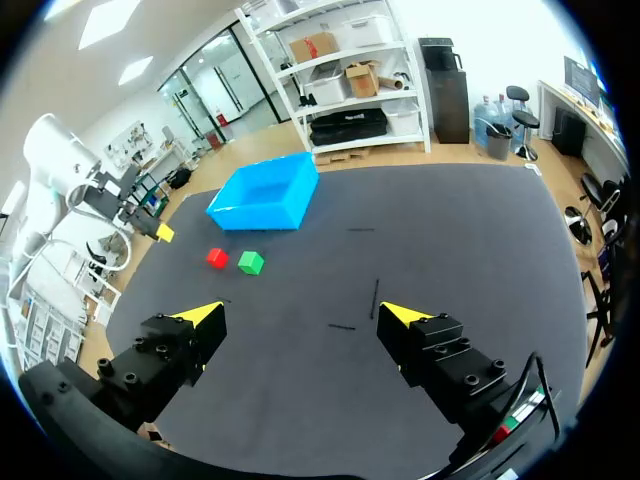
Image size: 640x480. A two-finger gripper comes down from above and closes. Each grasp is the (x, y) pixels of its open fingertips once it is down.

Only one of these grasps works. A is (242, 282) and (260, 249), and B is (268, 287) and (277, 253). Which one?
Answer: A

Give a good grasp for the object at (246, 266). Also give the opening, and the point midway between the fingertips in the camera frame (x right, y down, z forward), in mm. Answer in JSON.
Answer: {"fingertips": [[246, 282], [259, 250]], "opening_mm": 68, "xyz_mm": [-101, 59, 375]}

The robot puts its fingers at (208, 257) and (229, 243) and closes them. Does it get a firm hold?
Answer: No

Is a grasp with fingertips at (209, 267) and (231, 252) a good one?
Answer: Yes

